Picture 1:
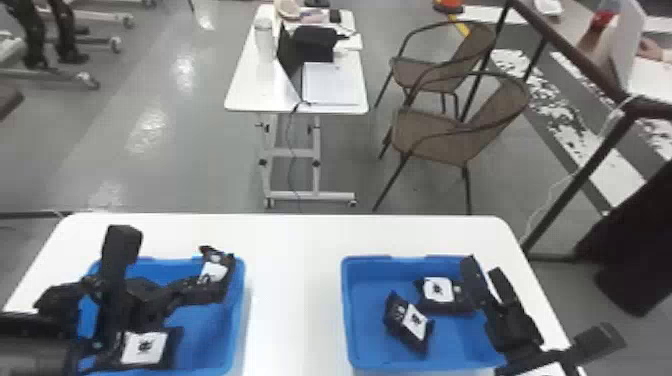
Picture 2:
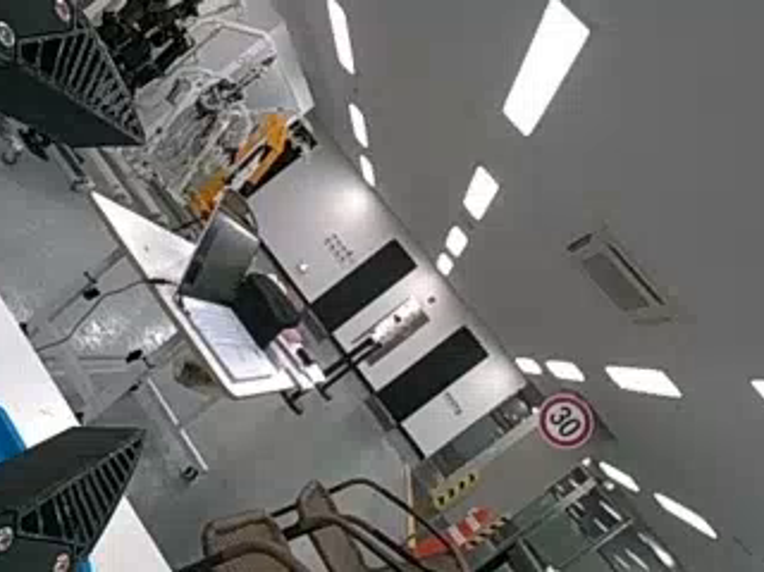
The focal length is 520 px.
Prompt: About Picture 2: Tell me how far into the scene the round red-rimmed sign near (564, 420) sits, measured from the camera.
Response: By my estimate, the round red-rimmed sign near (564, 420) is 4.53 meters from the camera.

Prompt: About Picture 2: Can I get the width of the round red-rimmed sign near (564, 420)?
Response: The real-world width of the round red-rimmed sign near (564, 420) is close to 0.47 meters.

